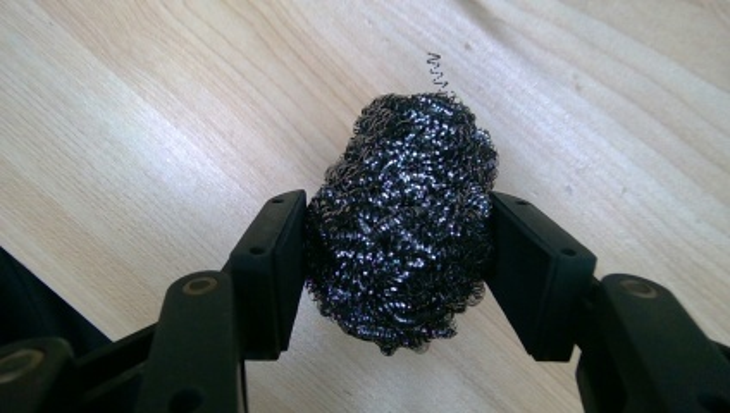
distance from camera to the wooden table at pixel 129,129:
0.16 metres.
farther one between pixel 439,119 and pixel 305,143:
Pixel 305,143.
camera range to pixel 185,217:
0.16 metres.
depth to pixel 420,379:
0.16 metres.
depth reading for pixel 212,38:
0.15 metres.
